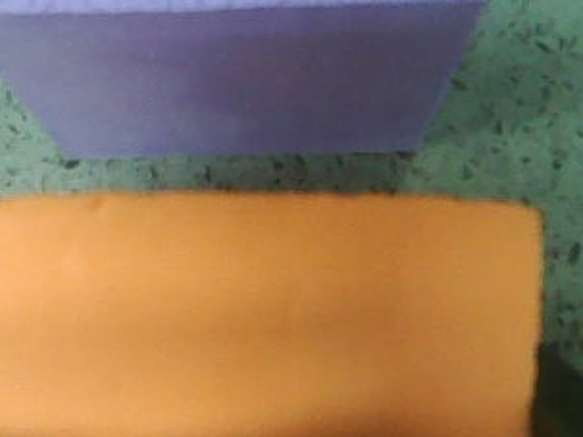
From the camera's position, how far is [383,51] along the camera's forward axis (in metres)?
0.114

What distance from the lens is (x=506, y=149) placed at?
159mm

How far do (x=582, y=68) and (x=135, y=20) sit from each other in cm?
8.9

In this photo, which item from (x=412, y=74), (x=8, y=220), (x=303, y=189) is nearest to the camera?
(x=8, y=220)

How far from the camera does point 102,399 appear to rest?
8.7 cm

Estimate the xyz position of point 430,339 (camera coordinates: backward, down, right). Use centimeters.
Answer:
(-9.1, 1.1, 1.3)

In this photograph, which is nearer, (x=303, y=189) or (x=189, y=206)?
(x=189, y=206)

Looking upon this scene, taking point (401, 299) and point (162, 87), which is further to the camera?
point (162, 87)

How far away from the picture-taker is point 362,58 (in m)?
0.117

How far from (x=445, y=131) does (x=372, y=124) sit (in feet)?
0.070

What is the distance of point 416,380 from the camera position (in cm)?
9.1

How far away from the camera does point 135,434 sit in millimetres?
87

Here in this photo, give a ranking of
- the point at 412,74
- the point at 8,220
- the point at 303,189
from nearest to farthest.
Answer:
the point at 8,220 < the point at 412,74 < the point at 303,189

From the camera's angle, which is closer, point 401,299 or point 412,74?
point 401,299

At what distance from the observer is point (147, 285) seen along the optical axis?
87mm

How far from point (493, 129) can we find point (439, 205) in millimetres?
73

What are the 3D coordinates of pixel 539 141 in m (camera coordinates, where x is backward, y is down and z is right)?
(-0.159, -0.013, 0.041)

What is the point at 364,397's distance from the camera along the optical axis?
0.294 ft

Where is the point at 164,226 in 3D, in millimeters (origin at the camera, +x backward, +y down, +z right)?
(-87, 1, -12)

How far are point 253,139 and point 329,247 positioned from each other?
64 millimetres

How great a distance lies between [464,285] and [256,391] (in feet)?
0.072

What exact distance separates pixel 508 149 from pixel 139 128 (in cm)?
6.2

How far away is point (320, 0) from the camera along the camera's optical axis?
10.1 centimetres
